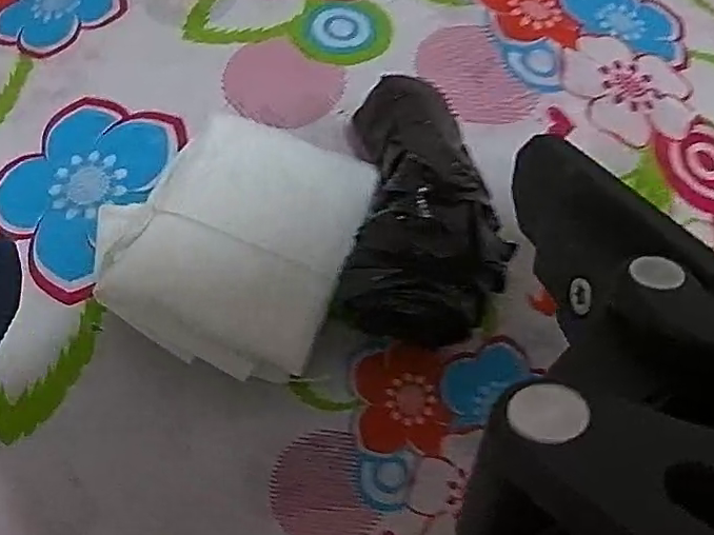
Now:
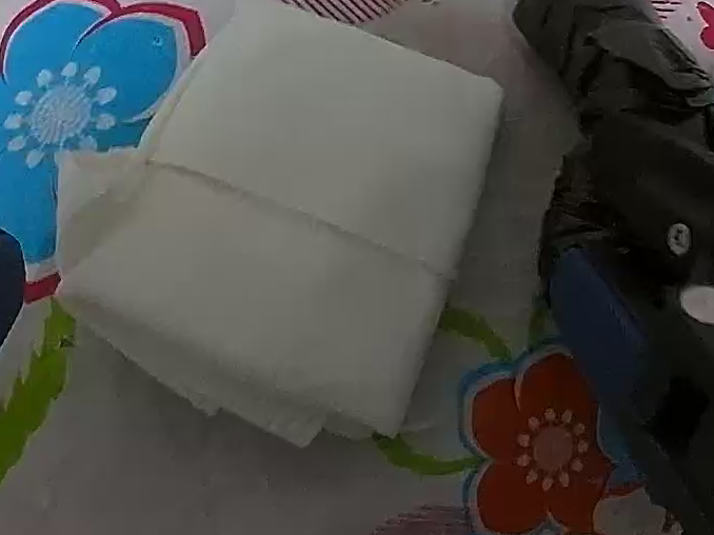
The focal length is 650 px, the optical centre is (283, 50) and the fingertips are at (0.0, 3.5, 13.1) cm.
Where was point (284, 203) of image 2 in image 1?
[234, 236]
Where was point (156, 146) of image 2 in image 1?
[157, 204]
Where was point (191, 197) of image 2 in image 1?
[178, 231]
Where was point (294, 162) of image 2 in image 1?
[241, 214]
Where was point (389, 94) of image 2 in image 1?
[305, 175]
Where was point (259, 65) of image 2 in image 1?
[222, 158]
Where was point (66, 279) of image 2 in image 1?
[98, 286]
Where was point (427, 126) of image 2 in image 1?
[328, 194]
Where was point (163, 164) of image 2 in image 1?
[162, 211]
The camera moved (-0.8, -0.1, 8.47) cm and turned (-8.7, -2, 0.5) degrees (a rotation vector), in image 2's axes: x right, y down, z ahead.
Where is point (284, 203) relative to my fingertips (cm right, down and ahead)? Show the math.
Match in image 1: (234, 236)
Lens distortion: small
With the camera's turn undone = (234, 236) rotated by (8.7, 2, -0.5) degrees = (259, 133)
Disparity in y = 133 - 203 = -70 px
Pixels from centre = 133 - 50 = 83 px
Depth = (focal length * move down - pixels from centre * move ahead) / disparity = (650 * (-0.1) - 83 * 8.47) / (-70) = (-65 - 703.01) / (-70) = -768.01 / (-70) = 11.0 cm
Right of the camera = (x - centre x) * depth / focal length = (284 - 283) * 11.0 / 650 = 0.0 cm
Down from the camera = (y - centre y) * depth / focal length = (203 - 50) * 11.0 / 650 = 2.6 cm
From the fingertips = (right, down, depth) - fingertips = (0.0, 2.6, 11.0) - (0.0, 3.5, 13.1) = (0.0, -0.9, -2.1) cm
Would closing now pinch that exact spot? maybe
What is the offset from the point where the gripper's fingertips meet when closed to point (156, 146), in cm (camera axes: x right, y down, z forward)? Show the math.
Match in image 1: (157, 204)
Lens distortion: too large to triangulate
Depth by eye ~ 12.5 cm
Right of the camera = (x - centre x) * depth / focal length = (156 - 283) * 12.5 / 650 = -2.4 cm
Down from the camera = (y - centre y) * depth / focal length = (146 - 50) * 12.5 / 650 = 1.8 cm
From the fingertips = (right, down, depth) - fingertips = (-2.4, 1.8, 12.5) - (0.0, 3.5, 13.1) = (-2.4, -1.7, -0.6) cm
Would closing now pinch that exact spot? maybe
